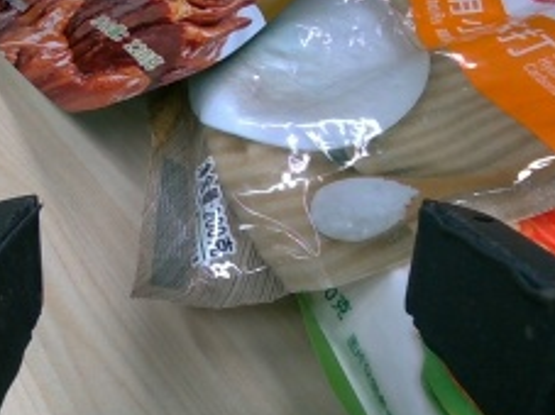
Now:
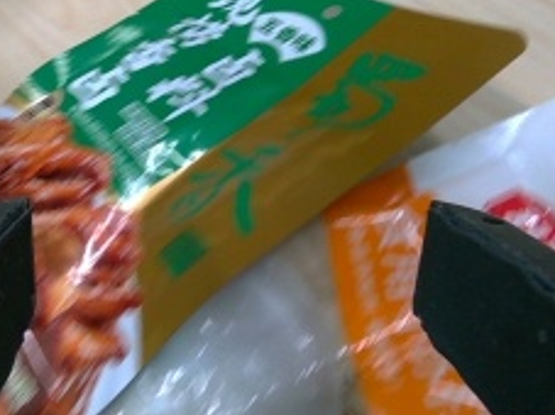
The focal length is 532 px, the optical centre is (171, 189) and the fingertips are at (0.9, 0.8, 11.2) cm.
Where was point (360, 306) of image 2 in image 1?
[430, 18]
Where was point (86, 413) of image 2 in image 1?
[220, 54]
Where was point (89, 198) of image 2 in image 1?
out of view
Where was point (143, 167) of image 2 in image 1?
out of view
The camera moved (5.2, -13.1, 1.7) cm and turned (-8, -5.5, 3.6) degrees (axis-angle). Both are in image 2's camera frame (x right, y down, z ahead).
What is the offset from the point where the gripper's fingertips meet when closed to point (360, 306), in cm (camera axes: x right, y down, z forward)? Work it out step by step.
In image 1: (430, 18)
Lens distortion: small
With the camera's turn undone = (430, 18) rotated by (8, 5.5, -3.6) degrees = (500, -101)
Disparity in y = -101 − 306 = -407 px
Pixels from centre = -101 − 189 = -290 px
Depth = (focal length × move down − pixels from centre × move ahead) / disparity = (532 × (-13.1) − (-290) × 1.7) / (-407) = (-6969.2 − (-493)) / (-407) = -6476.2 / (-407) = 15.9 cm
Right of the camera = (x − centre x) × depth / focal length = (360 − 171) × 15.9 / 532 = 5.6 cm
Down from the camera = (y − centre y) × depth / focal length = (306 − 189) × 15.9 / 532 = 3.5 cm
From the fingertips = (right, down, depth) − fingertips = (5.6, 3.5, 15.9) − (0.9, 0.8, 11.2) = (4.7, 2.7, 4.7) cm
Between the fingers? no
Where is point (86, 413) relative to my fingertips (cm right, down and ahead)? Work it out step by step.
In image 1: (220, 54)
Lens distortion: small
With the camera's turn undone = (220, 54) rotated by (8, 5.5, -3.6) degrees = (264, -36)
Disparity in y = -36 − 413 = -449 px
Pixels from centre = -36 − 189 = -225 px
Depth = (focal length × move down − pixels from centre × move ahead) / disparity = (532 × (-13.1) − (-225) × 1.7) / (-449) = (-6969.2 − (-382.5)) / (-449) = -6586.7 / (-449) = 14.7 cm
Right of the camera = (x − centre x) × depth / focal length = (86 − 171) × 14.7 / 532 = -2.3 cm
Down from the camera = (y − centre y) × depth / focal length = (413 − 189) × 14.7 / 532 = 6.2 cm
From the fingertips = (right, down, depth) − fingertips = (-2.3, 6.2, 14.7) − (0.9, 0.8, 11.2) = (-3.2, 5.4, 3.5) cm
Between the fingers? no
